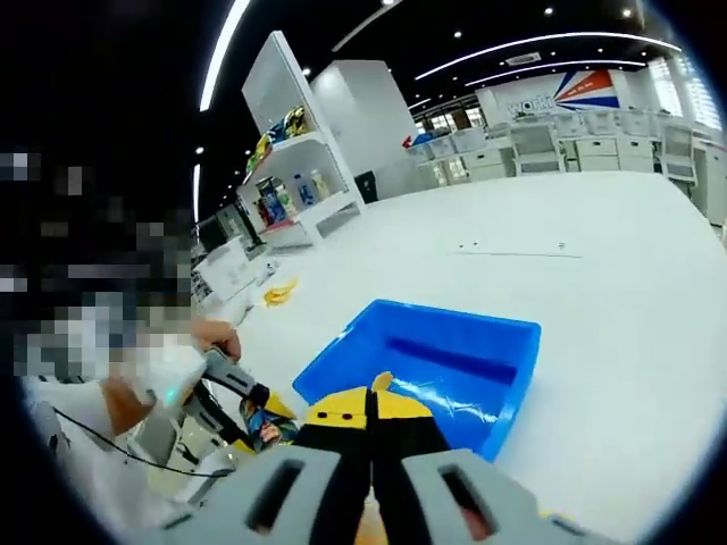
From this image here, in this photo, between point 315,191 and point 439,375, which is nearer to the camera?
point 439,375

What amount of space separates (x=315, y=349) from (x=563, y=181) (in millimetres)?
902

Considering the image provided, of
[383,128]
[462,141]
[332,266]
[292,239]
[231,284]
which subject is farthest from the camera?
[383,128]

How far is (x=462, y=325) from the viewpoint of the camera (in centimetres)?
24.4

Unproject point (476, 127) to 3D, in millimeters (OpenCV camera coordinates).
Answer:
(1044, -1519, 2009)

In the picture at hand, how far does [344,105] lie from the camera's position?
2430mm

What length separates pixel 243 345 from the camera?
1.783 ft

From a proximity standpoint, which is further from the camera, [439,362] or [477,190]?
[477,190]

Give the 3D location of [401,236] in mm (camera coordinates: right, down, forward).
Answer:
(78, -112, 731)

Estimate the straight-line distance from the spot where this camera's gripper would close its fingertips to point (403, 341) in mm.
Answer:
212

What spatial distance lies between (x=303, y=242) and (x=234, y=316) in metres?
0.543

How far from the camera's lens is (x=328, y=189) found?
4.186ft

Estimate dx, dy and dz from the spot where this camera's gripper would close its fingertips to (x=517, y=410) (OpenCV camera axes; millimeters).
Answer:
(91, 45, 3)

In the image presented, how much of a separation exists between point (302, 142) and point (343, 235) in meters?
0.536

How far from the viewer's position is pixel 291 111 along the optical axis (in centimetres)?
100.7

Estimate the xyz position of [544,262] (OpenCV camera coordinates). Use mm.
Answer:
(294, -18, 345)

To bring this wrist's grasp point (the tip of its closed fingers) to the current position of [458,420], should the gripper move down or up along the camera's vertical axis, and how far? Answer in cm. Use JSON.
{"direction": "down", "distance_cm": 9.7}

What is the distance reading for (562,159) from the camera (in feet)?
4.648

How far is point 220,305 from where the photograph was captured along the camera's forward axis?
987 mm

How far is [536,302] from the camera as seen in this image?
0.944 feet

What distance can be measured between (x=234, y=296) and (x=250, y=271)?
14.9 centimetres

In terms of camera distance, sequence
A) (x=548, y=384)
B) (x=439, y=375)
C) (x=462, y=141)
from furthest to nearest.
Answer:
(x=462, y=141) > (x=439, y=375) > (x=548, y=384)

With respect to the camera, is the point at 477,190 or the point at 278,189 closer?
the point at 477,190

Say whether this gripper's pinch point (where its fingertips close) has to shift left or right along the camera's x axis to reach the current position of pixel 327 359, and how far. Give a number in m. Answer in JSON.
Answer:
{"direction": "left", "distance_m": 0.072}

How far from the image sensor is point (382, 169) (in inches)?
104.31

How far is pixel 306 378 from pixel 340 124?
10.302 feet

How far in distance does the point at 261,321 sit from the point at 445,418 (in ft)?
1.905
